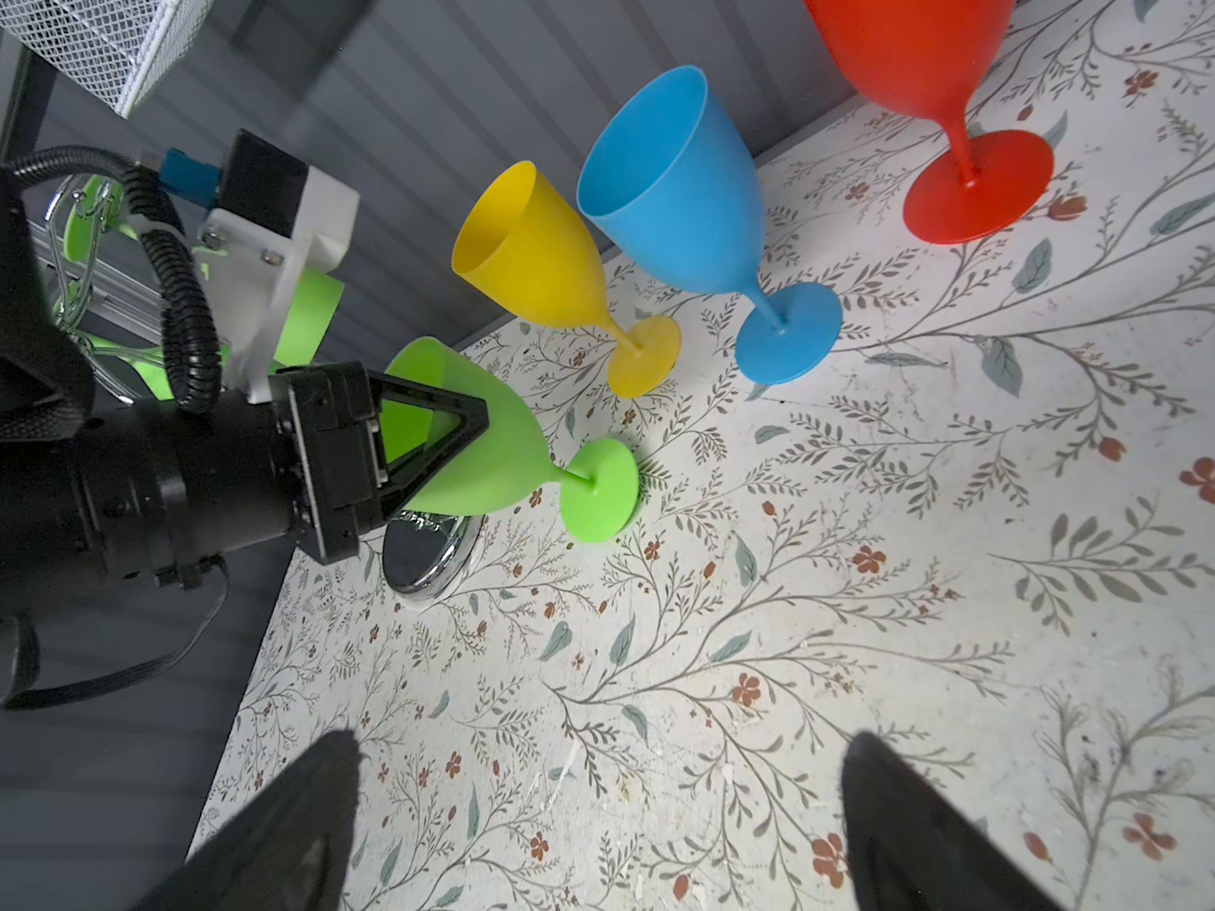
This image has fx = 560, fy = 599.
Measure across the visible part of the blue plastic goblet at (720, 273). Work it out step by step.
Real size ≈ 18.4 cm
Edges: (622, 108), (784, 381)
Size in the image = sqrt((784 - 622)^2 + (381 - 108)^2) = 317 px
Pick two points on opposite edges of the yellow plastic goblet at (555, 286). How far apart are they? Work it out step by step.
Real size ≈ 18.5 cm
Edges: (478, 200), (649, 391)
Size in the image = sqrt((649 - 478)^2 + (391 - 200)^2) = 256 px
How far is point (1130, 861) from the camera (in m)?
0.19
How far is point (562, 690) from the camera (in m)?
0.38
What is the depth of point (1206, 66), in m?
0.28
